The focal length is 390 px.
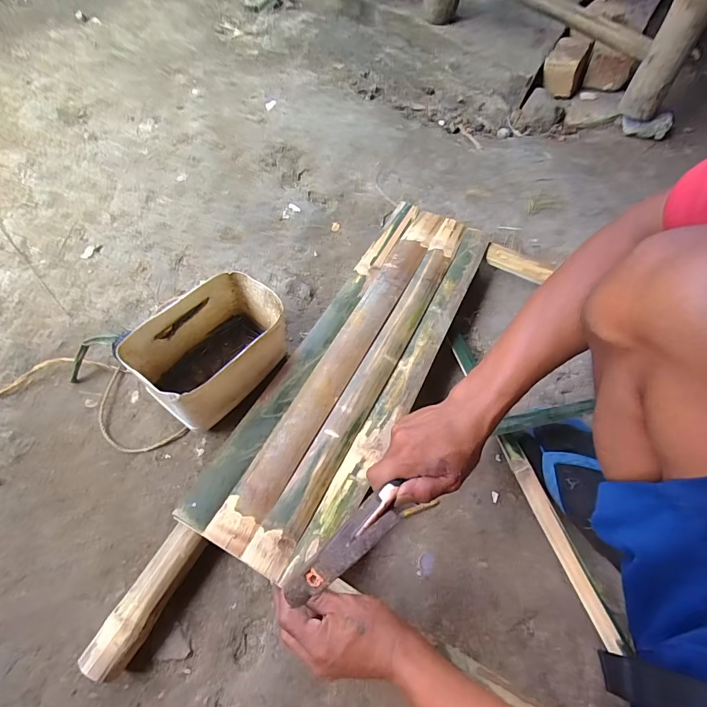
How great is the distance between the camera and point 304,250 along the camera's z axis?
72.1cm

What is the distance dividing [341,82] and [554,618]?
1.183m

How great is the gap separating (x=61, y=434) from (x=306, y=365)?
0.348 m

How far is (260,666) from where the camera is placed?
0.431 meters

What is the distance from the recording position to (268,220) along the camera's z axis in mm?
746

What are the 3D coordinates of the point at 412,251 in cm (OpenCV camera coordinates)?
(9.9, -17.1, 65.5)

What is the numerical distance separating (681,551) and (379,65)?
1233 mm

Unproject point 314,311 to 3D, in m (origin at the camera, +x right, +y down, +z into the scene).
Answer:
(-0.066, -0.071, 0.654)

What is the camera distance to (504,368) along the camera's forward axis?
1.246 ft

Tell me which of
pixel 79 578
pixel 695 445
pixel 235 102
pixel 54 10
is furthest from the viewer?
pixel 54 10

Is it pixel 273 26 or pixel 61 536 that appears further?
pixel 273 26

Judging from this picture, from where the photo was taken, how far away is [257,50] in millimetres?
1061

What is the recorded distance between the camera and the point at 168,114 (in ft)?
2.887

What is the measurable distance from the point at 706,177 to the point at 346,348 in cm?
39.3

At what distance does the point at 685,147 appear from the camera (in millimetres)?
1016

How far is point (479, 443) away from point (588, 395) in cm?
34.3

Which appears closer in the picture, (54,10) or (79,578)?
(79,578)

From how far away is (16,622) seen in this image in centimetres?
43.3

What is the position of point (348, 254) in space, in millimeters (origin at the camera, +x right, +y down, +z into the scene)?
(-10, -187, 738)

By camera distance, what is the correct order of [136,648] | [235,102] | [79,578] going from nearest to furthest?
[136,648], [79,578], [235,102]

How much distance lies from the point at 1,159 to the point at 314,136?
627 mm

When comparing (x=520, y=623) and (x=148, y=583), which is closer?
(x=148, y=583)

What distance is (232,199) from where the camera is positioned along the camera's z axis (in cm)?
76.6
